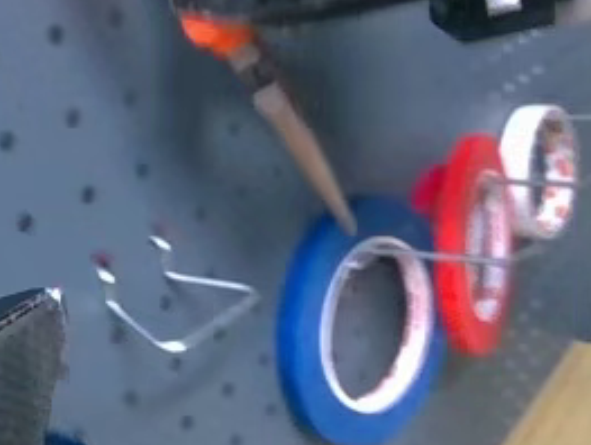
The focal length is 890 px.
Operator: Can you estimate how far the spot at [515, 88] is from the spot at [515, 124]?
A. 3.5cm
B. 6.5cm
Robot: A
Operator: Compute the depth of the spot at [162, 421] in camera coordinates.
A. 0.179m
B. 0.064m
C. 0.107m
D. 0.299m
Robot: D
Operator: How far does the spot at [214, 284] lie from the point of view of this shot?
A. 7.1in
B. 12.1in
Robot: B
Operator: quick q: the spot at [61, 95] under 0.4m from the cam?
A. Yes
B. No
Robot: A
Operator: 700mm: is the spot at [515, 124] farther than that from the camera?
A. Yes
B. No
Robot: B
